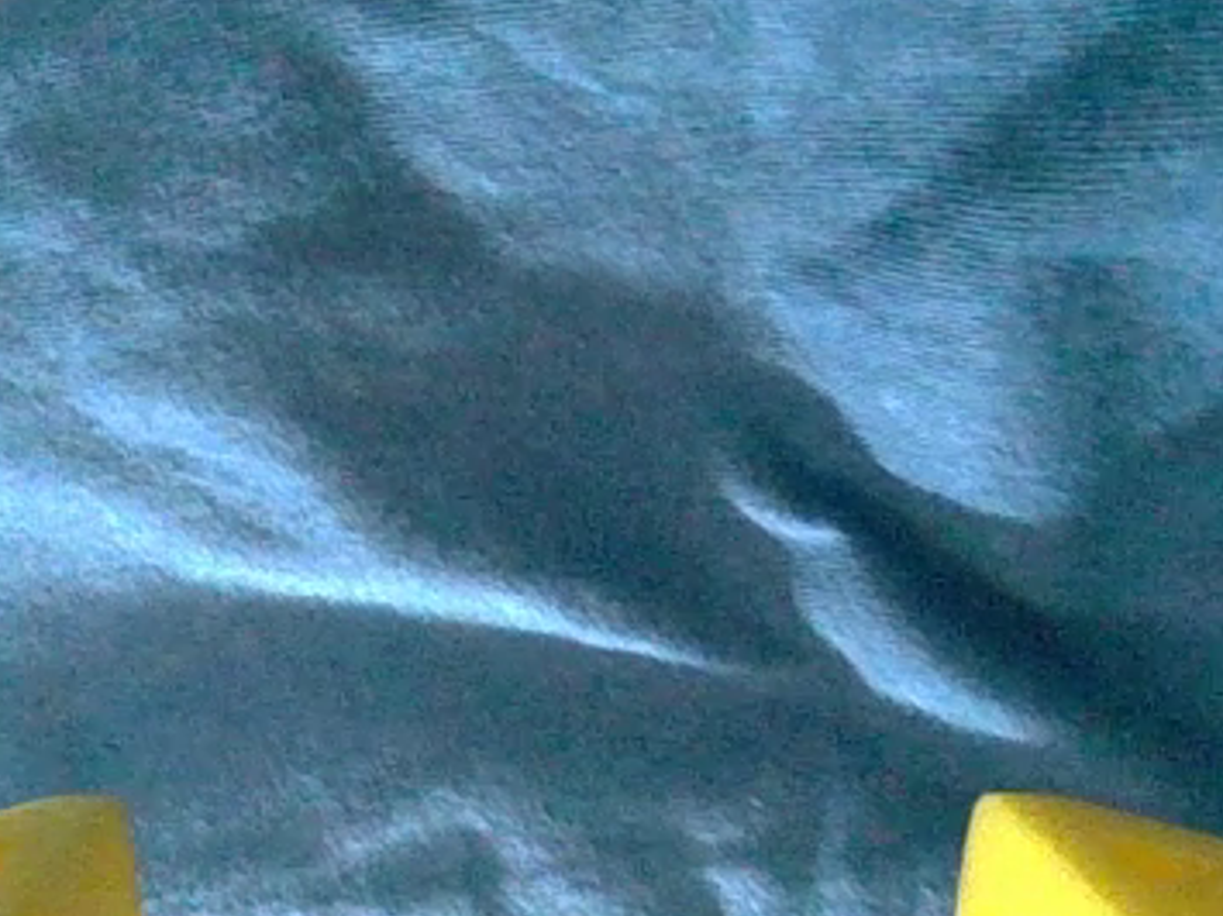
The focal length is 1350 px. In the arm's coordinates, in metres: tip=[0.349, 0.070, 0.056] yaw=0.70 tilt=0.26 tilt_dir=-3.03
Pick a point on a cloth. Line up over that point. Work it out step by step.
Cloth: at (652, 332)
Where the gripper would land: (640, 568)
Gap right in the image ≈ 0.000 m
Gap up in the image ≈ 0.025 m
Image right, in the arm's axes = (cos(yaw), sin(yaw)) = (cos(0.70), sin(0.70)) = (0.765, 0.644)
Image up, in the arm's axes = (-sin(yaw), cos(yaw)) = (-0.644, 0.765)
Move = gap right · image right + gap up · image up = 0.000 · (0.765, 0.644) + 0.025 · (-0.644, 0.765) = (-0.016, 0.019) m
New position = tip + move = (0.349, 0.070) + (-0.016, 0.019) = (0.333, 0.089) m
Length of the move = √((-0.016)² + 0.019²) = 0.025 m
Lined up already (within 0.02 m)? 0.025 ≥ 0.02, so no
